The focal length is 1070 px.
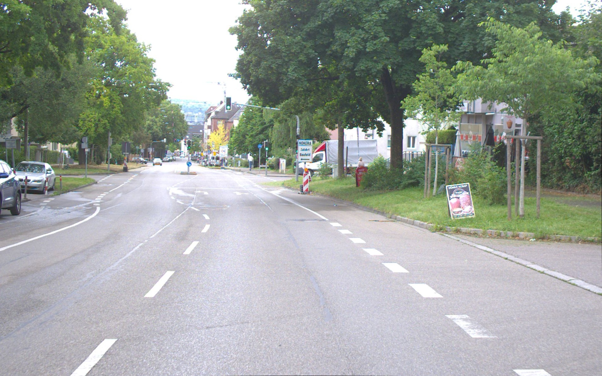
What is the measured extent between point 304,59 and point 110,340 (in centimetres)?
3323

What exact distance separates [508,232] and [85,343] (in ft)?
46.8

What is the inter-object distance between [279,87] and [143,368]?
1694 inches

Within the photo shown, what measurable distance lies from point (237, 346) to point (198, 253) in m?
9.54

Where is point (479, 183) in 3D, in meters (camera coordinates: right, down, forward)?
(5.20, -0.02, 30.94)

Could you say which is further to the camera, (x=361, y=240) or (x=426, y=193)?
(x=426, y=193)

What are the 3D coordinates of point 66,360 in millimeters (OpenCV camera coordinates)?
(-1848, 1394, 8528)

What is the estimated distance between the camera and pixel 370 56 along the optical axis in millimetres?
41467

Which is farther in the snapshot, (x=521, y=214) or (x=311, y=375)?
(x=521, y=214)

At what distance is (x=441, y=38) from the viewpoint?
41563mm

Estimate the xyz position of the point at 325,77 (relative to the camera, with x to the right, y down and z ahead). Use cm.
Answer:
(125, -496, 5037)

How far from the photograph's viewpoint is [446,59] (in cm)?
4277

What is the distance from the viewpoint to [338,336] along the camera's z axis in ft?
32.3

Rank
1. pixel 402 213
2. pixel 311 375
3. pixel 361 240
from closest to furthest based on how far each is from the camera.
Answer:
pixel 311 375
pixel 361 240
pixel 402 213

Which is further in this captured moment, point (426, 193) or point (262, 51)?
point (262, 51)

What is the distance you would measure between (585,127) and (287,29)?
1618cm

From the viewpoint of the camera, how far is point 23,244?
20.1m

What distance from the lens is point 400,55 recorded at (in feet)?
137

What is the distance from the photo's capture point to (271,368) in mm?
8319

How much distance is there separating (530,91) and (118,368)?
17032 mm

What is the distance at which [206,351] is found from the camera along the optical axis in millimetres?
9153

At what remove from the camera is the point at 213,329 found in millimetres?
10255

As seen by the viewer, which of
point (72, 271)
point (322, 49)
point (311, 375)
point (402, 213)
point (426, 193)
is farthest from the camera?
point (322, 49)
